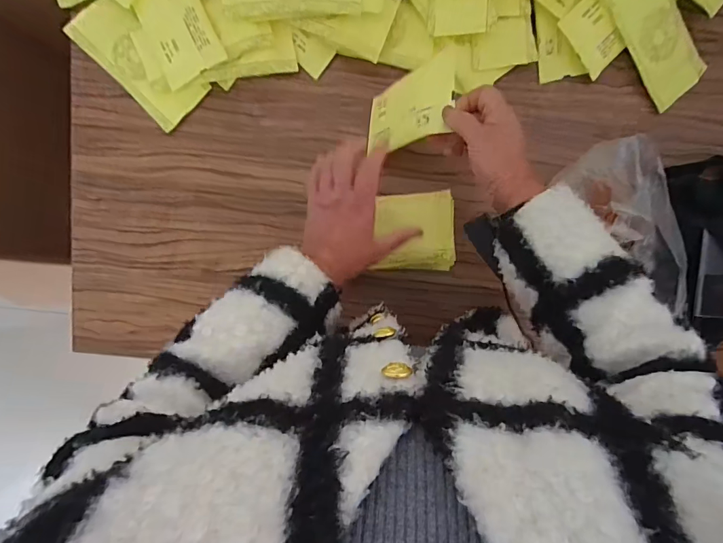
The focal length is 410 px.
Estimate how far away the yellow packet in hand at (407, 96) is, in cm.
49.0
